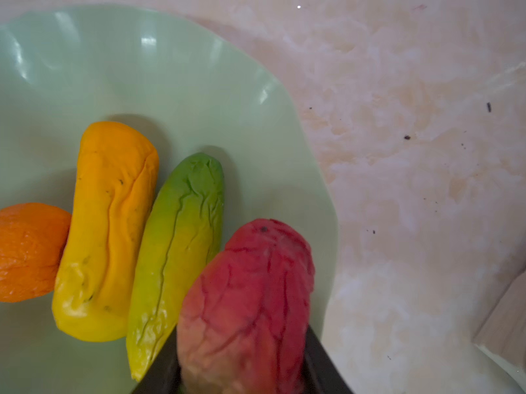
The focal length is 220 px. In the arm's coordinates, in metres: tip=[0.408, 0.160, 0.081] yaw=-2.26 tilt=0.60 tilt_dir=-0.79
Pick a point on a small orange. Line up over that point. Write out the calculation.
Small orange: at (14, 247)
Going straight down, the gripper lands at: (236, 323)
Offset right in the picture ≈ -0.104 m
Offset up in the picture ≈ 0.030 m
Picture right, in the arm's axes = (cos(yaw), sin(yaw)) = (cos(-2.26), sin(-2.26)) = (-0.636, -0.772)
Picture up, in the arm's axes = (-sin(yaw), cos(yaw)) = (0.772, -0.636)
Move = offset right · picture right + offset up · picture up = -0.104 · (-0.636, -0.772) + 0.030 · (0.772, -0.636) = (0.089, 0.061) m
New position = tip + move = (0.408, 0.160) + (0.089, 0.061) = (0.497, 0.221) m
Length of the move = √(0.089² + 0.061²) = 0.108 m
Lined up before moving (within 0.02 m)? 0.108 ≥ 0.02, so no
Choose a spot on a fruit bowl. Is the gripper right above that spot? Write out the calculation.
Fruit bowl: at (66, 69)
Going straight down, the gripper lands at: (236, 323)
Offset right in the picture ≈ -0.091 m
Offset up in the picture ≈ 0.118 m
Picture right, in the arm's axes = (cos(yaw), sin(yaw)) = (cos(-2.26), sin(-2.26)) = (-0.636, -0.772)
Picture up, in the arm's axes = (-sin(yaw), cos(yaw)) = (0.772, -0.636)
Move = offset right · picture right + offset up · picture up = -0.091 · (-0.636, -0.772) + 0.118 · (0.772, -0.636) = (0.149, -0.005) m
New position = tip + move = (0.408, 0.160) + (0.149, -0.005) = (0.557, 0.155) m
Length of the move = √(0.149² + (-0.005)²) = 0.149 m
Lined up (within 0.02 m)? 0.149 ≥ 0.02, so no
